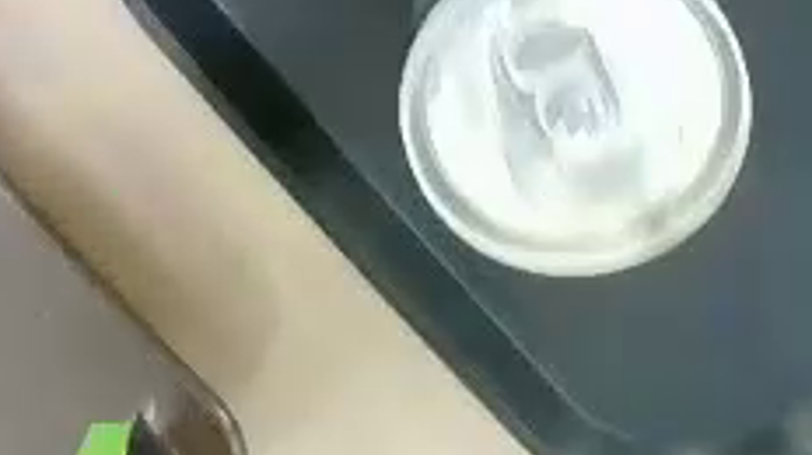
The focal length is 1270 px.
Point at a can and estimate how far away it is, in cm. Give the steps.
Pixel: (575, 82)
Opposite edges: (411, 40), (750, 95)
Apparent size = √((750 - 411)² + (95 - 40)²) = 343 px
Actual size ≈ 5.0 cm
Depth = focal length × actual size / apparent size = 1270 × 5.0 / 343 = 18.5 cm
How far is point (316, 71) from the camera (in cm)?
30.7
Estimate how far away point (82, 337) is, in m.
0.330
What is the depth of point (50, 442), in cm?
34.1
